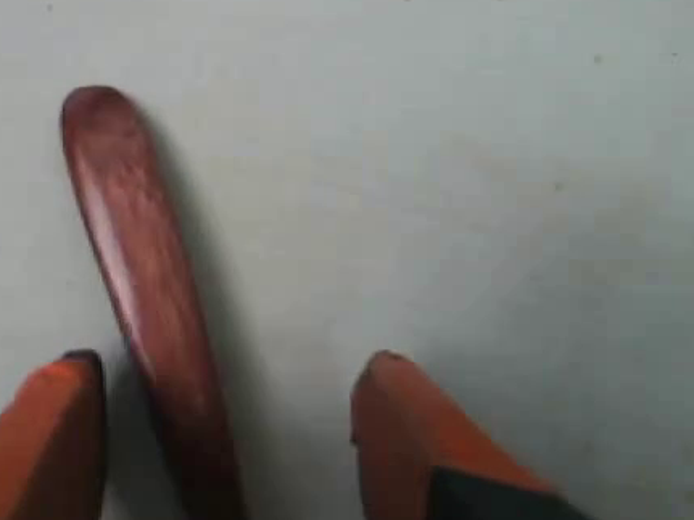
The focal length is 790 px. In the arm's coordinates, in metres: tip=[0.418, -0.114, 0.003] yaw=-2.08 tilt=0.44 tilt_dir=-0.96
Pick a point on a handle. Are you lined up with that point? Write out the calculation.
Handle: at (145, 268)
Going straight down, the gripper lands at: (237, 404)
Offset right in the picture ≈ -0.014 m
Offset up in the picture ≈ 0.021 m
Picture right, in the arm's axes = (cos(yaw), sin(yaw)) = (cos(-2.08), sin(-2.08)) = (-0.487, -0.873)
Picture up, in the arm's axes = (-sin(yaw), cos(yaw)) = (0.873, -0.487)
Move = offset right × picture right + offset up × picture up = -0.014 × (-0.487, -0.873) + 0.021 × (0.873, -0.487) = (0.025, 0.002) m
Goal = tip + move = (0.418, -0.114) + (0.025, 0.002) = (0.443, -0.112) m
Length of the move = √(0.025² + 0.002²) = 0.025 m
Lined up (within 0.02 m)? 0.025 ≥ 0.02, so no
